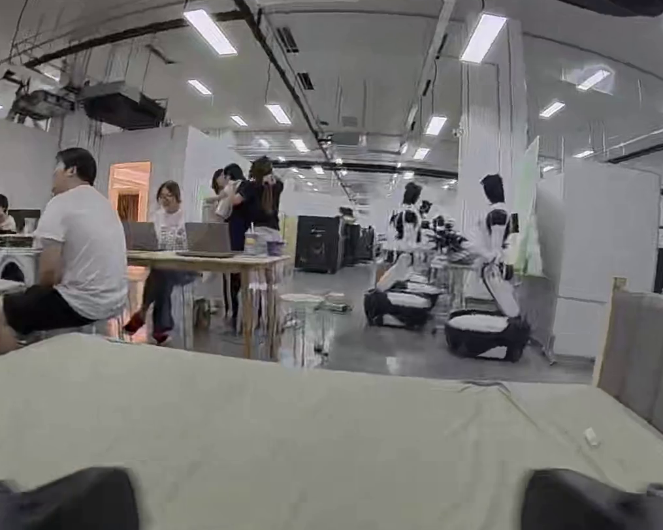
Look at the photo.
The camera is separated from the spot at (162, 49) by 21 feet.
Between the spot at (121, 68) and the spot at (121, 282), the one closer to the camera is the spot at (121, 282).
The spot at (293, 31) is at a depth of 20 feet.
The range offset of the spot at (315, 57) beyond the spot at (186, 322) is 13 feet.
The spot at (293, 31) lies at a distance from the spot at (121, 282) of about 21 feet.
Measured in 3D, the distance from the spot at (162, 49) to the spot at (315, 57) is 10 feet.
